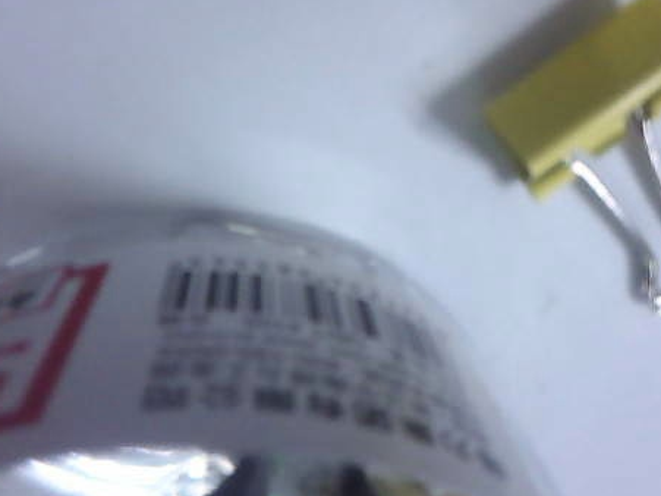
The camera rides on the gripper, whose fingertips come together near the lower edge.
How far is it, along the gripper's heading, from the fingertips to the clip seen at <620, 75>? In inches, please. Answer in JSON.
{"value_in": 0.5}
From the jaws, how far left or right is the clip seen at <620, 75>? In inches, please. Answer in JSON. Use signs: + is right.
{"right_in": 1.5}
